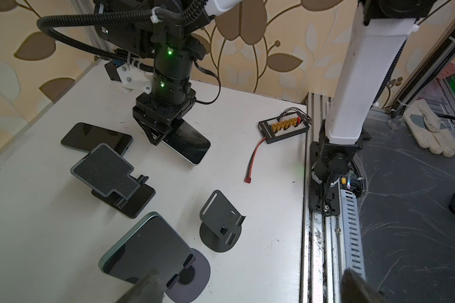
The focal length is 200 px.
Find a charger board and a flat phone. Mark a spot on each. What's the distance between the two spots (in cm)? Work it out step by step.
Charger board: pixel (284, 127), depth ≈ 55.8 cm
Flat phone: pixel (93, 136), depth ≈ 47.9 cm
Offset across the image ≈ 48.1 cm
Depth offset = 55.8 − 47.9 = 7.9 cm
Straight-line distance = √(offset across the image² + depth offset²) = √(48.1² + 7.9²) = 48.7 cm
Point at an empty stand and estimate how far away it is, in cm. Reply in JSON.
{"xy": [220, 222], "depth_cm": 34.5}
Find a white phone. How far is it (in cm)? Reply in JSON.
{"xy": [188, 142], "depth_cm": 42.9}
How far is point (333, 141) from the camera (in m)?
0.362
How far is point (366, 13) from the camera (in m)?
0.214
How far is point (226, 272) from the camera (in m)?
0.371
